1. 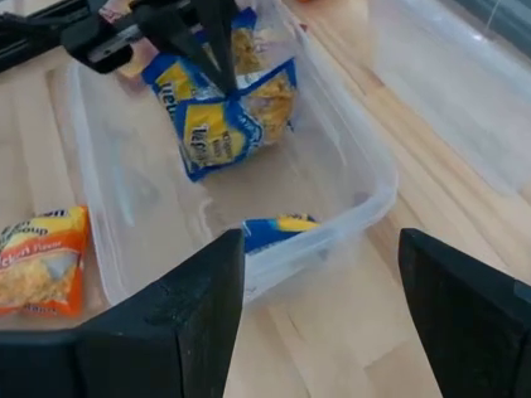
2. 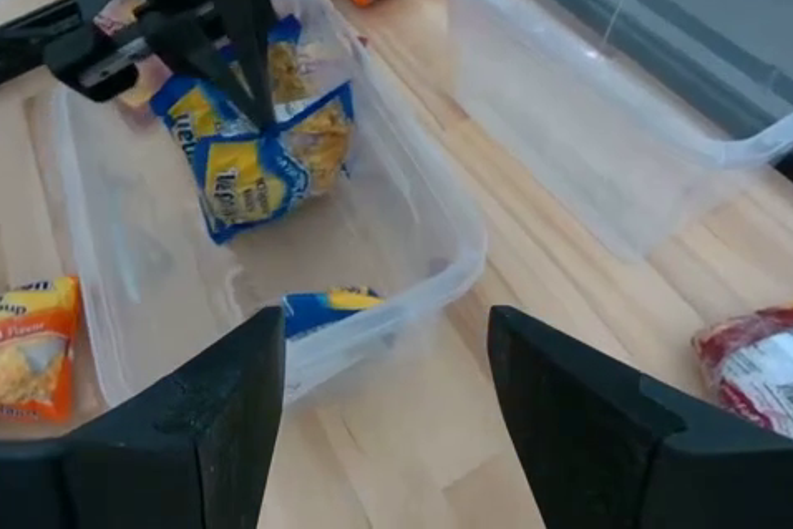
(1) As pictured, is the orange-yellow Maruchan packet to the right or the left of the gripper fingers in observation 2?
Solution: left
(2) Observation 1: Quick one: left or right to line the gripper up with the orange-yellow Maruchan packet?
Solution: left
